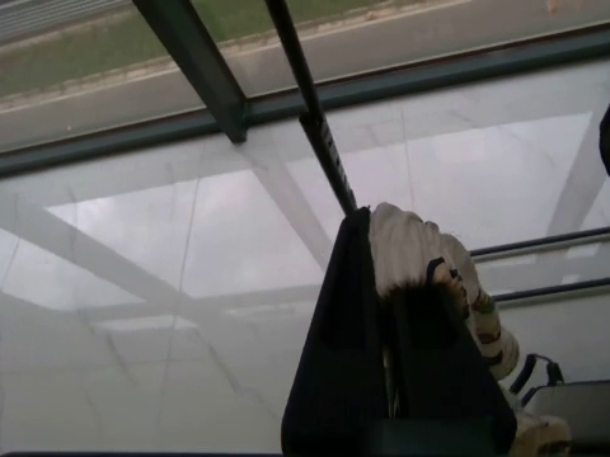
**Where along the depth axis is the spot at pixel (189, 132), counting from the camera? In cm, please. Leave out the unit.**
140.6

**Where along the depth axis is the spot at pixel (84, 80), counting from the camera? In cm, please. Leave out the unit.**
134.9

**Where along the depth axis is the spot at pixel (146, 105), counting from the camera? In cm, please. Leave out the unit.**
142.2

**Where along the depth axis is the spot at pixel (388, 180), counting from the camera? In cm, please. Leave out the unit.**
117.8

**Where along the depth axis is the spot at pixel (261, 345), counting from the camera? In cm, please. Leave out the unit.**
106.0

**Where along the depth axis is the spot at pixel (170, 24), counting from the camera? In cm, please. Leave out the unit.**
104.1

